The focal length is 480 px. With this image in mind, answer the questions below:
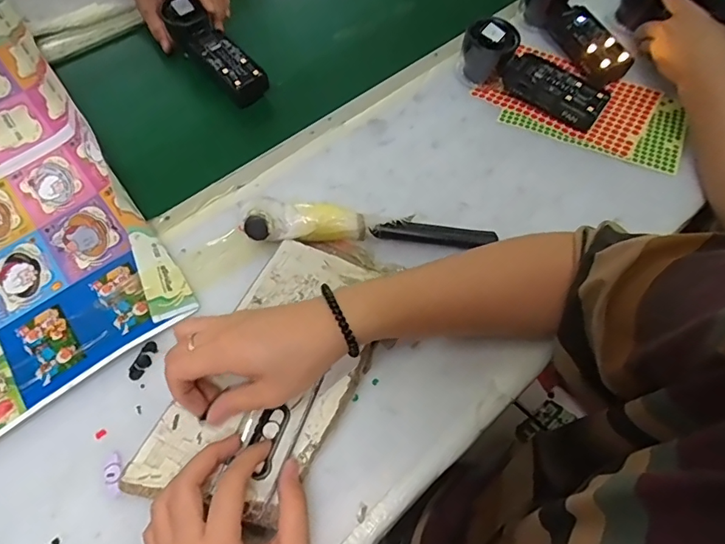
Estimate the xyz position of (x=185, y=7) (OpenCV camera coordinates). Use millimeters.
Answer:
(-211, -314, 563)

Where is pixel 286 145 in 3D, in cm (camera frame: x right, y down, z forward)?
(-8.1, -13.6, 50.9)

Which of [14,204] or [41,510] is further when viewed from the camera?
[14,204]

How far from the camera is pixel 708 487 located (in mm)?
206

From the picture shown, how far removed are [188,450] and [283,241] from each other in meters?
0.18

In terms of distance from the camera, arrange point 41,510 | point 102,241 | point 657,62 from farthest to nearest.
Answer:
point 657,62 > point 102,241 > point 41,510

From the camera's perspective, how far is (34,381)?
369 millimetres

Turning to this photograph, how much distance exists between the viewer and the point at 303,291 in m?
0.39

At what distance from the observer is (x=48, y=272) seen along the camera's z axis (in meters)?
0.43

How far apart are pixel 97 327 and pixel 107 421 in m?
0.08

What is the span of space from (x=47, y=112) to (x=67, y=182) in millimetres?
119

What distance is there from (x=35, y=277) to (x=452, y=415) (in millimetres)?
386

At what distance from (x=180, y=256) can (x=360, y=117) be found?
0.793 ft

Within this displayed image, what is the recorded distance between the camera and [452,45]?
581 mm

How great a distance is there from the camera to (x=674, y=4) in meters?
0.51

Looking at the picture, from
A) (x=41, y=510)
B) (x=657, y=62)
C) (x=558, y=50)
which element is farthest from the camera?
(x=558, y=50)

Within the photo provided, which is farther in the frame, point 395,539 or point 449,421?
point 395,539

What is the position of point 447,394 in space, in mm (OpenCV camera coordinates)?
(66, 94, 368)

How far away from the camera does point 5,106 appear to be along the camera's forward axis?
1.816 feet

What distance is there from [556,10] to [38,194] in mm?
615

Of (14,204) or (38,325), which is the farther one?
(14,204)

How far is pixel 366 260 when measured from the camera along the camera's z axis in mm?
411

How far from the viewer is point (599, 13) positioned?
2.000 feet
